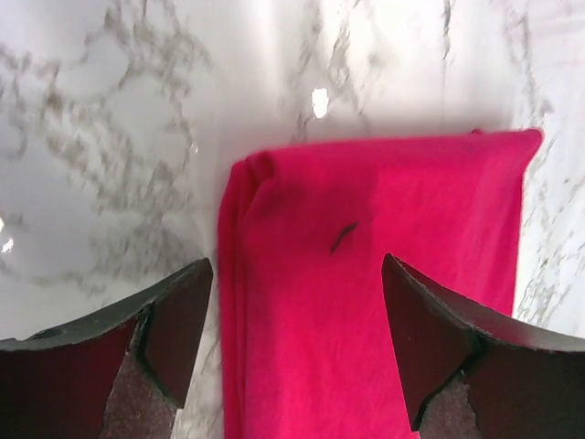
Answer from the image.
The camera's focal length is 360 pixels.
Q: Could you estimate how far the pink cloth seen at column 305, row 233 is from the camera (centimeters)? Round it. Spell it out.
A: fifteen centimetres
